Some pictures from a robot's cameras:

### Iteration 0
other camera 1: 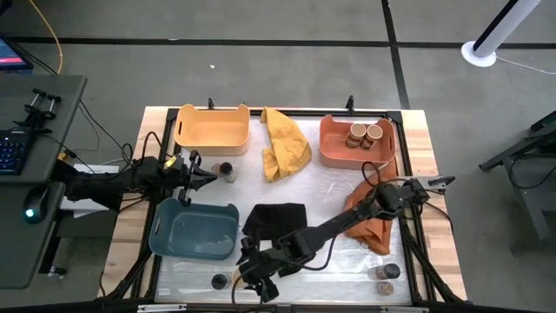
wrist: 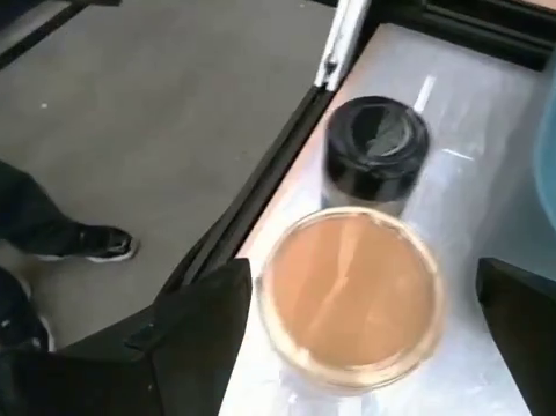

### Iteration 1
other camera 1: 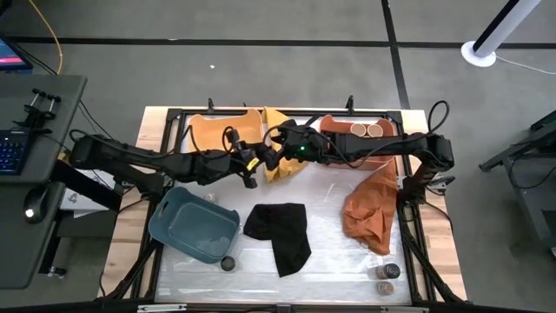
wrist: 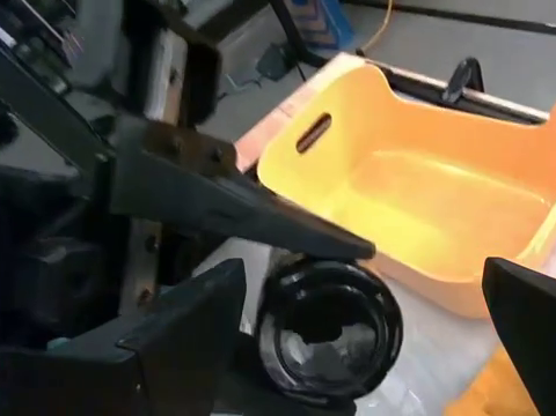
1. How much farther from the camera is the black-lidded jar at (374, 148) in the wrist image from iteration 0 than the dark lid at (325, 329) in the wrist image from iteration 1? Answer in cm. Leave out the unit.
3.9
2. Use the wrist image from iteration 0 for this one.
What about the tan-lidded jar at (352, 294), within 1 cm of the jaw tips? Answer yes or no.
no
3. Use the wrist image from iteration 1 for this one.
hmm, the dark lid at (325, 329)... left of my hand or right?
left
